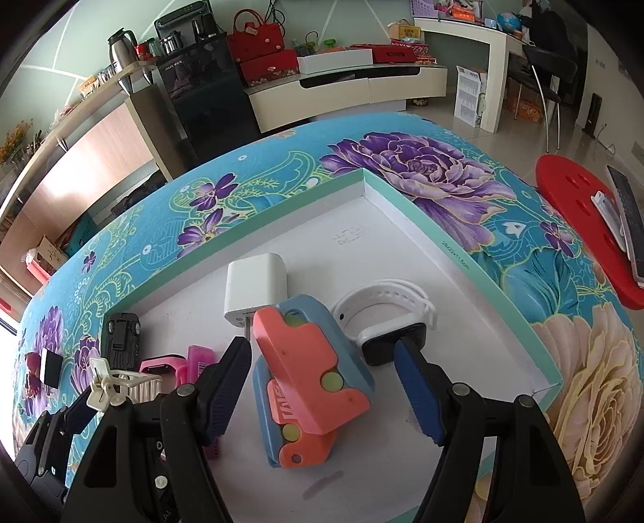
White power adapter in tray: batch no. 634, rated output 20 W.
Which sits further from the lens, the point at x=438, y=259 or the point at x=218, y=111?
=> The point at x=218, y=111.
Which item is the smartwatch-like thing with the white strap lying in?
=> The white tray with the green rim
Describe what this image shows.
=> Black robot grippers reach over a green-rimmed white tray holding a coral-and-blue plastic tool, a white adapter and a white-strapped watch, on a blue floral tablecloth in a room with desks and shelves.
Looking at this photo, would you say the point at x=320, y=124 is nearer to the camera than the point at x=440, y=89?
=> Yep.
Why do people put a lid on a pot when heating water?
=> It traps heat so the water boils faster.
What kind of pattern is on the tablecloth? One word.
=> Floral
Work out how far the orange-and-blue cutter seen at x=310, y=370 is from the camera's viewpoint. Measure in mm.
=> 105 mm.
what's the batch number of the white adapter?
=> 634
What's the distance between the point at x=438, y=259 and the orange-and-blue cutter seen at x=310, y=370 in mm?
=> 124 mm.
